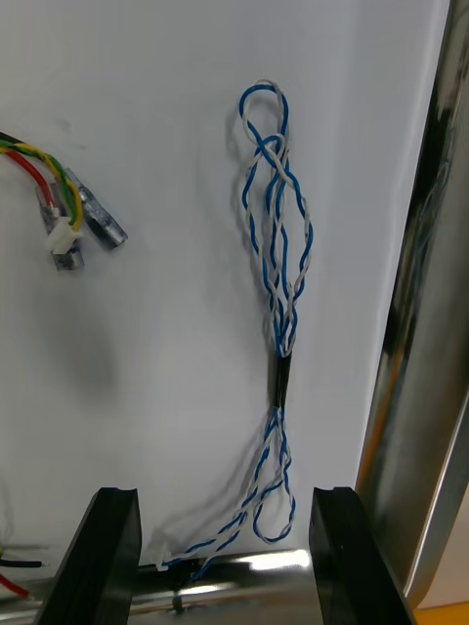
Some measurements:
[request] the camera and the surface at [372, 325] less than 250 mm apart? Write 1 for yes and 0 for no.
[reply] 1
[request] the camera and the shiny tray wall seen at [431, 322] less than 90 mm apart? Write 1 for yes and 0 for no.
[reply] 0
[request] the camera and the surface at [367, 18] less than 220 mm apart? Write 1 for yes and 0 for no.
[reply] 1
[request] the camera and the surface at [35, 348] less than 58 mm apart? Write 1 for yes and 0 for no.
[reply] 0
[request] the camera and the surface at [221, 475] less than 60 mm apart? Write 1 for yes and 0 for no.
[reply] 0
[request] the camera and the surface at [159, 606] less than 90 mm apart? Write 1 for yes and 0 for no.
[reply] 0
